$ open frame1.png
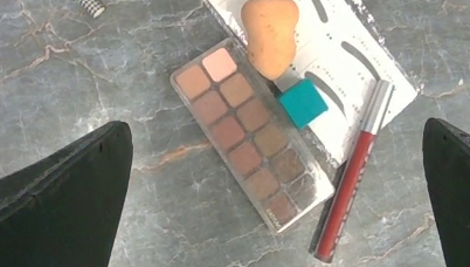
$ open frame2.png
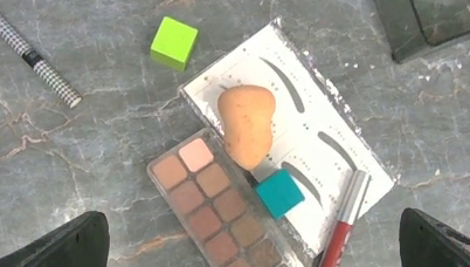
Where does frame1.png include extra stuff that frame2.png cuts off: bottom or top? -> bottom
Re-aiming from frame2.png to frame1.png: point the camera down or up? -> down
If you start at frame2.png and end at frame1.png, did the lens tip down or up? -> down
